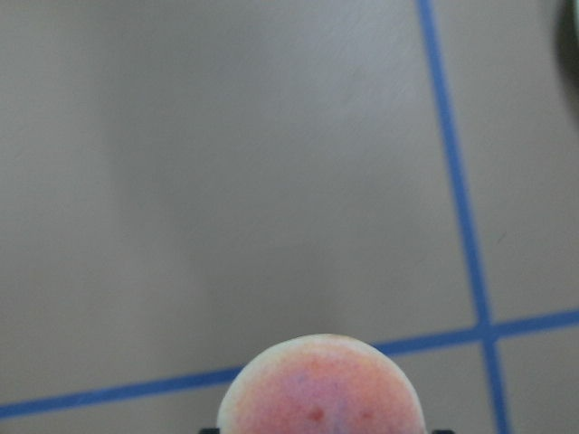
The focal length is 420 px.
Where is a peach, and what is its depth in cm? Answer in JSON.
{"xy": [317, 383], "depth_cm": 19.3}
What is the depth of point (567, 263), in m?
0.27
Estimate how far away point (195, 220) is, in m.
0.31
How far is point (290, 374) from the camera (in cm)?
19.6
